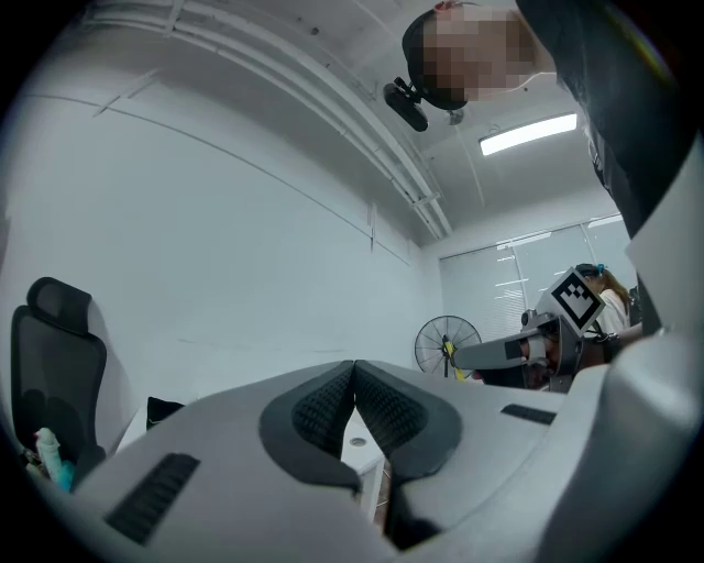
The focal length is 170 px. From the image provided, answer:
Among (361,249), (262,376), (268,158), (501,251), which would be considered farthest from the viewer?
(501,251)

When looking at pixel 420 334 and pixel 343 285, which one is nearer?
pixel 343 285

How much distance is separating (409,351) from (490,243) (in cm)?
187.3

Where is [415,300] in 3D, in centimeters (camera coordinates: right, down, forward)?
(85.5, 26.4, 217.5)

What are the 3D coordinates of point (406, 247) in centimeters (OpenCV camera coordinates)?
(76.4, -47.7, 226.5)

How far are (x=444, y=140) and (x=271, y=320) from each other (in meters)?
2.78

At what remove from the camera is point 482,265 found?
196.3cm

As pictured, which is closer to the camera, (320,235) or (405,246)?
(320,235)

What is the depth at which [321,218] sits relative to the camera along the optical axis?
1.22 m

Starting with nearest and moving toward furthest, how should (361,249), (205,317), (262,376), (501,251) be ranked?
(205,317) < (262,376) < (361,249) < (501,251)

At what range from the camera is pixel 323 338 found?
1.06 metres

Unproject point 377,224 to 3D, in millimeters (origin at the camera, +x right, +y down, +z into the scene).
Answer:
(287, -646, 1817)

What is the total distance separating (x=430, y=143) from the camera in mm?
1739

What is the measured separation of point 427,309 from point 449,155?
2296 millimetres

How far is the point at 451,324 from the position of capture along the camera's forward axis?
70.45 inches

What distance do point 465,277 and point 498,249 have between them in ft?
2.06

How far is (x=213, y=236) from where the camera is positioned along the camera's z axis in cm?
67.3

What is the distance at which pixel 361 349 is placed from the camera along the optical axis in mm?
1291

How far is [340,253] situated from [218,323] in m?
0.95

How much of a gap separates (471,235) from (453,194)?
84.3cm

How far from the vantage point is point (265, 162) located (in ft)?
3.01

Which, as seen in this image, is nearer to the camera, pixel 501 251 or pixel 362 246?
pixel 362 246

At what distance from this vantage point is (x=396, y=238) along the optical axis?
6.876 ft
